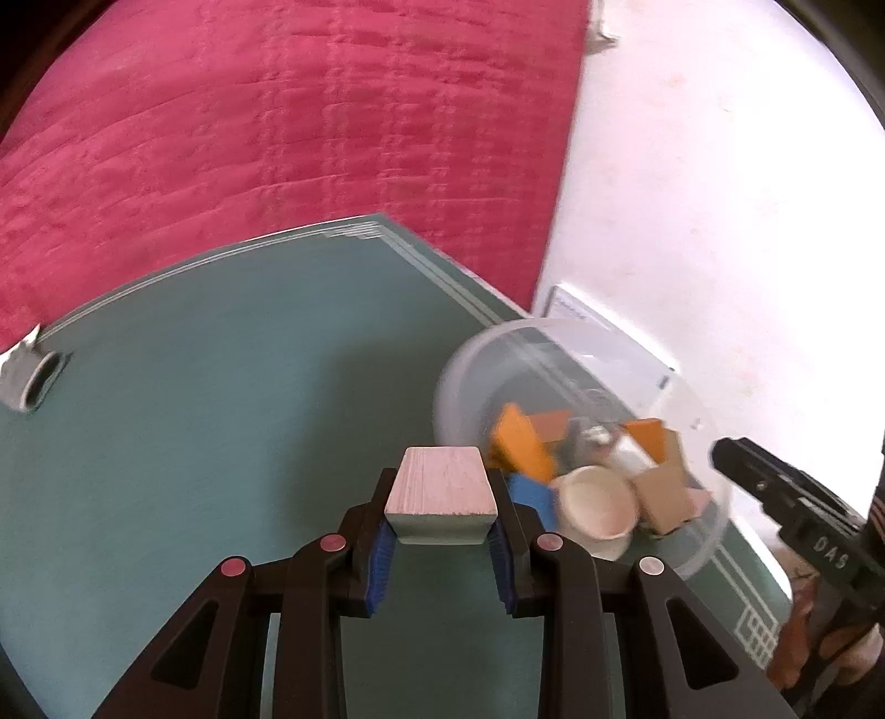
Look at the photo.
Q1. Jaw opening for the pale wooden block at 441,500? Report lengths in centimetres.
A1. 3.2

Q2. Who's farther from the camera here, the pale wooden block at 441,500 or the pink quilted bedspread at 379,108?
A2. pink quilted bedspread

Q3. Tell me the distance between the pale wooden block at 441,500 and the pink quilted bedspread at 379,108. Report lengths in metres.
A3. 0.581

